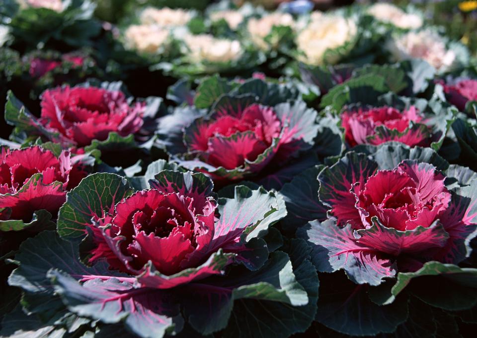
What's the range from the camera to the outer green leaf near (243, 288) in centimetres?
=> 63.8
